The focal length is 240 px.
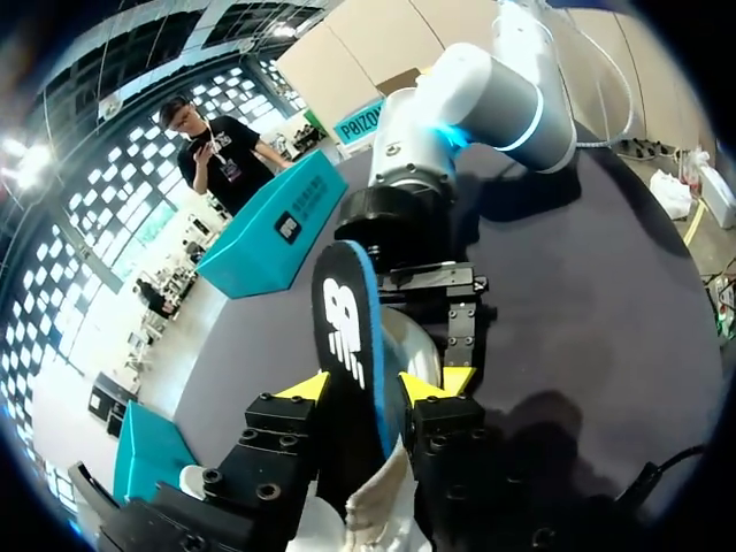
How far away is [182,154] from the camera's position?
3.089ft

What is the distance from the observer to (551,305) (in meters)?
0.175

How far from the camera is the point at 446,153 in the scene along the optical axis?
0.219 m

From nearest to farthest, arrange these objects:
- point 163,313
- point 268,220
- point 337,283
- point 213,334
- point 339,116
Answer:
point 337,283 < point 268,220 < point 213,334 < point 339,116 < point 163,313

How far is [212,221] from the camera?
680.8 cm

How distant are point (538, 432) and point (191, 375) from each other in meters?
0.717

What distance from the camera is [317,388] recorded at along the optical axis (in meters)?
0.099

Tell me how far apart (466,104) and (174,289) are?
7424 mm

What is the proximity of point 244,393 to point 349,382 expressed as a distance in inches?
12.91

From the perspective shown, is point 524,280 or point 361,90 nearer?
point 524,280

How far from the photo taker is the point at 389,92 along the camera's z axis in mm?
1042

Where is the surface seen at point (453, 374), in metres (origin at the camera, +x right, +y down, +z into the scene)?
(0.059, 0.062, 0.149)

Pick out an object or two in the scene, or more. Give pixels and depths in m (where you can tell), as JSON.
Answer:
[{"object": "black insole", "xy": [346, 328], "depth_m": 0.109}, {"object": "shoe", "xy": [380, 506]}]

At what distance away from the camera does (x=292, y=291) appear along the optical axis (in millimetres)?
442

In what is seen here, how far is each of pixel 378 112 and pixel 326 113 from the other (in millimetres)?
1245

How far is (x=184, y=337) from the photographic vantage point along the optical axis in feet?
11.662

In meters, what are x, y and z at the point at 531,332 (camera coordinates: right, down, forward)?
(0.145, 0.045, 0.173)

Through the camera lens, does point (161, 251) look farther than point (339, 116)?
Yes
